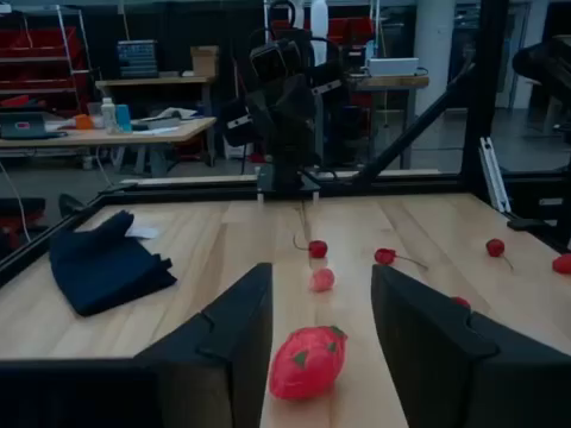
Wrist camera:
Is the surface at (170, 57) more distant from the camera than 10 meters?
no
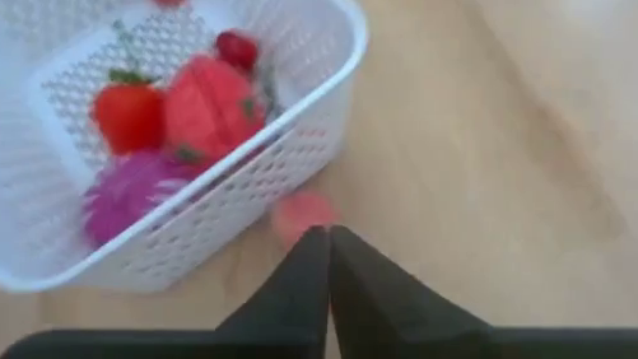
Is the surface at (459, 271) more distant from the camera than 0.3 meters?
no
